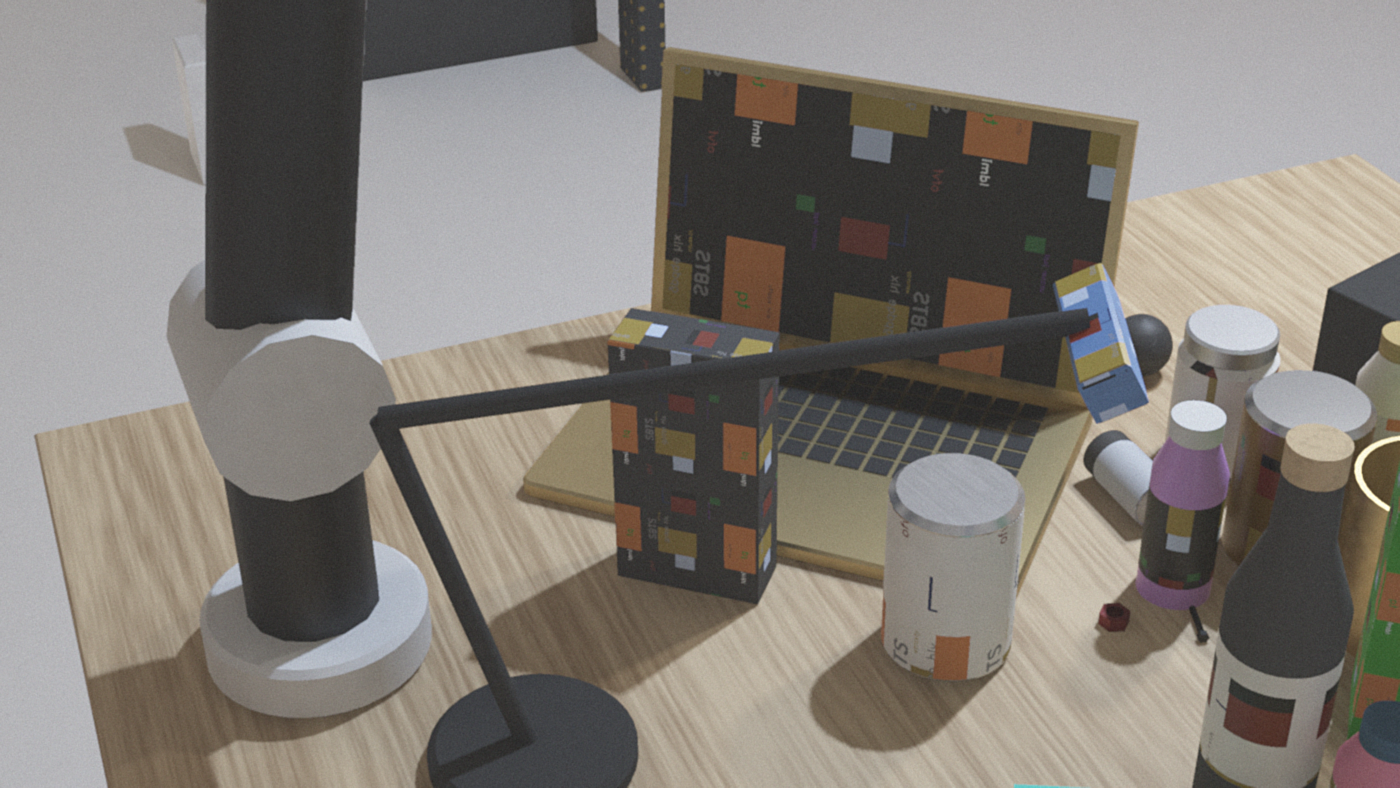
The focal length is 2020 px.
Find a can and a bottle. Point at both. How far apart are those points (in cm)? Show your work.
Can: at (951, 566), depth ≈ 107.7 cm
Bottle: at (1283, 630), depth ≈ 94.4 cm
Gap in the image plane ≈ 14.0 cm
Depth gap = 107.7 - 94.4 = 13.3 cm
Straight-line distance = √(gap in the image plane² + depth gap²) = √(14.0² + 13.3²) = 19.3 cm
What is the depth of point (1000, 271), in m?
1.320
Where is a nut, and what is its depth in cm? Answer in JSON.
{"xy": [1114, 617], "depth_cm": 117.2}
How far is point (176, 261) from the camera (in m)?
3.198
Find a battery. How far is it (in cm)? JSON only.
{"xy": [1120, 470], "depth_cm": 124.5}
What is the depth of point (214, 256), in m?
0.994
